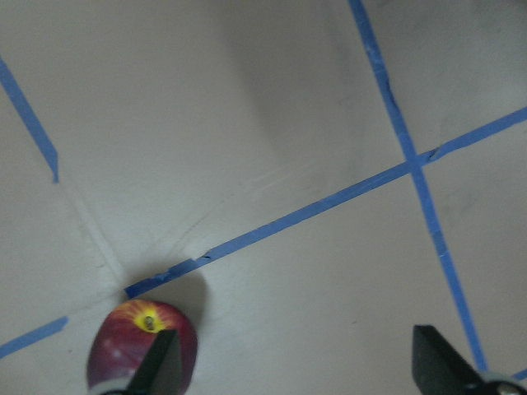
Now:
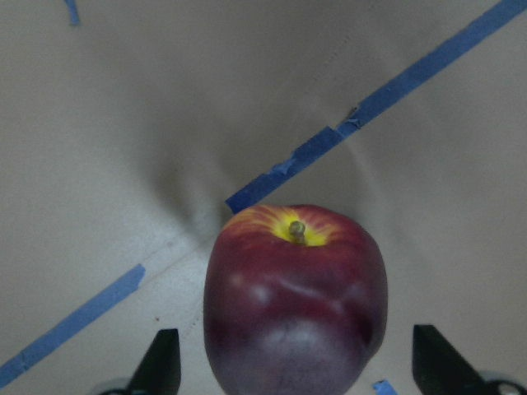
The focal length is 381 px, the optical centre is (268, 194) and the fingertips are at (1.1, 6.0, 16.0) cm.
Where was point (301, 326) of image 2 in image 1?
[131, 374]
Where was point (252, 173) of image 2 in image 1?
[143, 276]
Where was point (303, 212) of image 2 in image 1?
[159, 309]
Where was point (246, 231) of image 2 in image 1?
[120, 317]
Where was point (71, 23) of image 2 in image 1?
[52, 182]
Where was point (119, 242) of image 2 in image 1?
[56, 301]
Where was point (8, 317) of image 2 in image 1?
out of view
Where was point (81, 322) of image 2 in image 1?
[22, 343]
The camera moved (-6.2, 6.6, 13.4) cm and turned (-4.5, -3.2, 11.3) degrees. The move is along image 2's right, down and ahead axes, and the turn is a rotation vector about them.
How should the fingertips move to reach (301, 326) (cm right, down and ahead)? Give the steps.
Match in image 1: (131, 374)
Lens distortion: small
With the camera's turn undone = (131, 374) rotated by (4.5, 3.2, -11.3) degrees = (192, 356)
Shift in x = 192 - 301 = -109 px
Pixels from centre = 192 - 268 = -76 px
Depth = (focal length · move right - pixels from centre · move ahead) / shift = (381 · (-6.2) - (-76) · 13.4) / (-109) = (-2362.2 - (-1018.4)) / (-109) = -1343.8 / (-109) = 12.3 cm
Right of the camera = (x - centre x) · depth / focal length = (301 - 268) · 12.3 / 381 = 1.1 cm
Down from the camera = (y - centre y) · depth / focal length = (326 - 194) · 12.3 / 381 = 4.3 cm
From the fingertips = (right, down, depth) - fingertips = (1.1, 4.3, 12.3) - (1.1, 6.0, 16.0) = (0.0, -1.7, -3.7) cm
Between the fingers? no
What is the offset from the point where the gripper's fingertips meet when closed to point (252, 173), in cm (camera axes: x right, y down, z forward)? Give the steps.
Match in image 1: (143, 276)
Lens distortion: small
With the camera's turn undone = (143, 276) rotated by (4.5, 3.2, -11.3) degrees = (183, 264)
Shift in y = 264 - 173 = 91 px
Pixels from centre = 264 - 194 = 70 px
Depth = (focal length · move down - pixels from centre · move ahead) / shift = (381 · 6.6 - 70 · 13.4) / 91 = (2514.6 - 938) / 91 = 1576.6 / 91 = 17.3 cm
Right of the camera = (x - centre x) · depth / focal length = (252 - 268) · 17.3 / 381 = -0.7 cm
Down from the camera = (y - centre y) · depth / focal length = (173 - 194) · 17.3 / 381 = -1.0 cm
From the fingertips = (right, down, depth) - fingertips = (-0.7, -1.0, 17.3) - (1.1, 6.0, 16.0) = (-1.8, -7.0, 1.3) cm
Between the fingers? no
